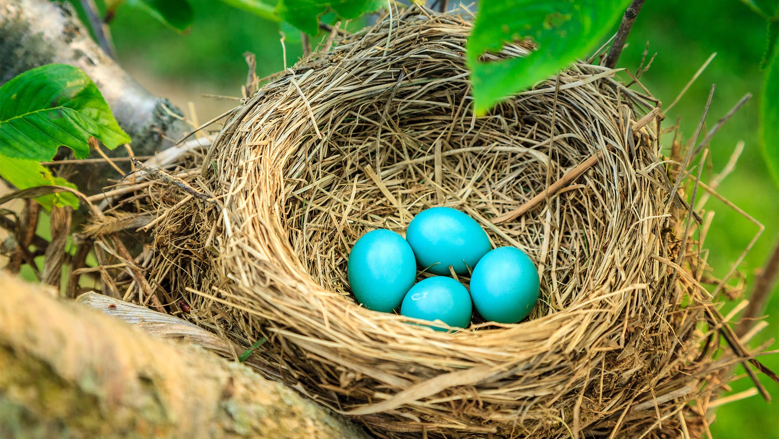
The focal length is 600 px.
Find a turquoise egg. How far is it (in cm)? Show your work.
Position in the image: (446, 240)
Edge pixels: (406, 230), (488, 250)
Span in pixels = √((488 - 406)² + (250 - 230)²) = 84 px
Real span ≈ 2.8 cm
Depth = focal length · real span / span in pixels = 600 · 2.8 / 84 = 20.0 cm
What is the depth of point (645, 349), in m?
0.158
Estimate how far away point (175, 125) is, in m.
0.203
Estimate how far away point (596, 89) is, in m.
0.181
